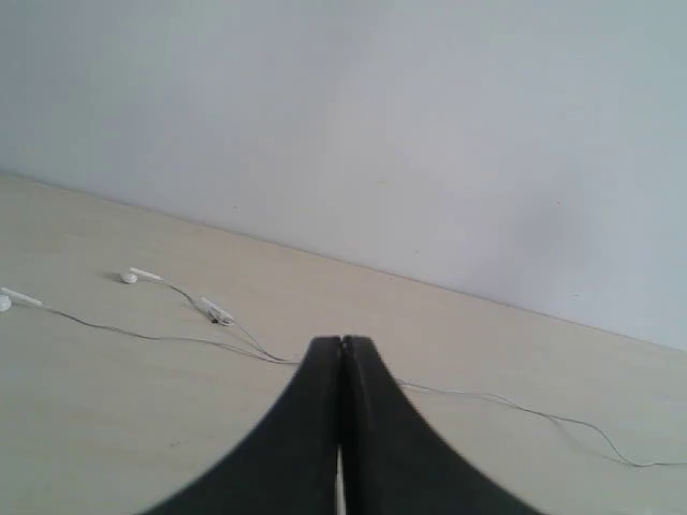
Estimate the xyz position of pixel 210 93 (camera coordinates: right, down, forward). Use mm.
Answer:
(-149, -160, 605)

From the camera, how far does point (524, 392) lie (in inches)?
22.06

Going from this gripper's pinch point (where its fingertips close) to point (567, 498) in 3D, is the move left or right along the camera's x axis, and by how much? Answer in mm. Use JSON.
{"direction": "right", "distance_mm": 182}

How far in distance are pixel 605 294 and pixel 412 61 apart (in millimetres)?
443

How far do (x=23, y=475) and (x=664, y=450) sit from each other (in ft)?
1.885

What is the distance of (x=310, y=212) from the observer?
678 mm

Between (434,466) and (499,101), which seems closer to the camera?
(434,466)

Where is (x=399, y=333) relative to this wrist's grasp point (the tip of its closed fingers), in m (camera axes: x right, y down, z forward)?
(0.063, 0.079, 0.468)

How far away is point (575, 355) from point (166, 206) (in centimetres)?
55.1

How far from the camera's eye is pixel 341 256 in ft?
2.325

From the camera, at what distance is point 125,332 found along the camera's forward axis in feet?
1.457

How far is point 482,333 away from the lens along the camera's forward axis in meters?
0.653

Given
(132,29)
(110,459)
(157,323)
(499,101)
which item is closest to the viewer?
(110,459)

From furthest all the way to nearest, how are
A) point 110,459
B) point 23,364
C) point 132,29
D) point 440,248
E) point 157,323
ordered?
point 440,248
point 132,29
point 157,323
point 23,364
point 110,459

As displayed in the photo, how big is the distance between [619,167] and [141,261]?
1.936 feet

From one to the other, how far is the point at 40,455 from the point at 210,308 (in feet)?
0.683

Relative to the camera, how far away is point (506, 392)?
21.60 inches

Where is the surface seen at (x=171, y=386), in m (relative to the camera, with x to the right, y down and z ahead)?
(-0.130, 0.117, 0.405)

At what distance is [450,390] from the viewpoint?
1.707 ft

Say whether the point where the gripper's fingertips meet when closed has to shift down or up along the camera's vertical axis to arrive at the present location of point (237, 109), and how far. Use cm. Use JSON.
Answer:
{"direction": "up", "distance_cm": 17.6}

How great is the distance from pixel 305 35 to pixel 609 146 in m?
0.399

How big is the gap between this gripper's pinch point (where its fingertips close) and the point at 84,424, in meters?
0.302

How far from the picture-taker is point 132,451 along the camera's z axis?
34.4 cm

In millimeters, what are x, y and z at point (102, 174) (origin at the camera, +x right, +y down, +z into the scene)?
(-286, -71, 637)

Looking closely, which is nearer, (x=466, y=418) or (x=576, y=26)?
(x=466, y=418)

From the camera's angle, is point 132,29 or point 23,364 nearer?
point 23,364

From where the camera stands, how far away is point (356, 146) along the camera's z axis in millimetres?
644
